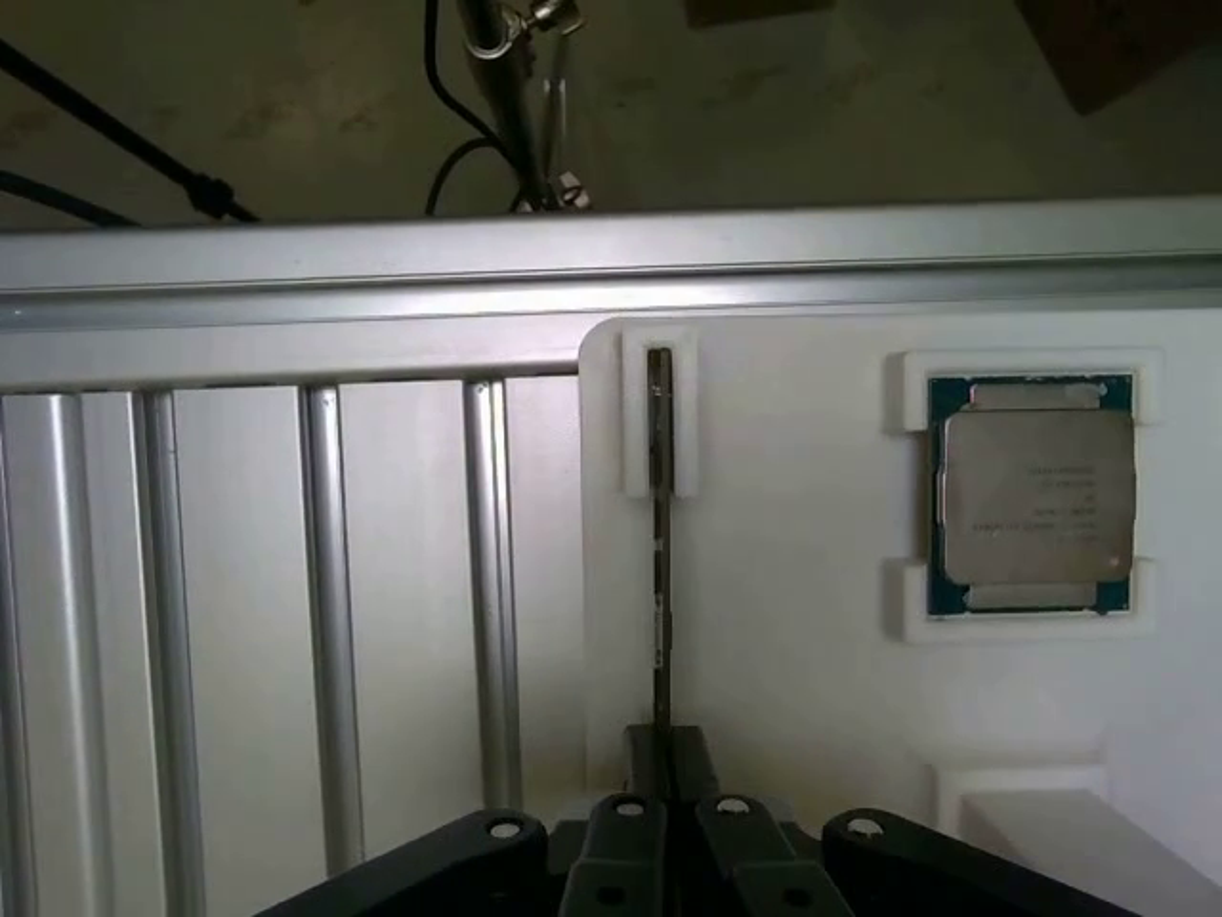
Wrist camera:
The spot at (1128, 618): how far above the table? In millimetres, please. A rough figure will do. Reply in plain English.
Measured up from the table, the spot at (1128, 618) is at 17 mm.

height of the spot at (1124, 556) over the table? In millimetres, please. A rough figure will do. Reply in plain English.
The spot at (1124, 556) is 21 mm above the table.

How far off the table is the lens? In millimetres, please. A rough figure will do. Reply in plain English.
The lens's height over the table is 178 mm.

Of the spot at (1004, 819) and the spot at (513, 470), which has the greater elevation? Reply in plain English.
The one that's higher is the spot at (1004, 819).

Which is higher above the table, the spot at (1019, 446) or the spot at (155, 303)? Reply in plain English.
Of the spot at (1019, 446) and the spot at (155, 303), the spot at (1019, 446) is higher.

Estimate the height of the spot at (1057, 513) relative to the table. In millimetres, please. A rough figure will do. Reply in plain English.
The spot at (1057, 513) is 21 mm above the table.

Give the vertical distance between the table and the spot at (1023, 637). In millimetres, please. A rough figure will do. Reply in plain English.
Measured up from the table, the spot at (1023, 637) is at 16 mm.

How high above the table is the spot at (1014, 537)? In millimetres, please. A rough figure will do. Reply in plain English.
Relative to the table, the height of the spot at (1014, 537) is 21 mm.

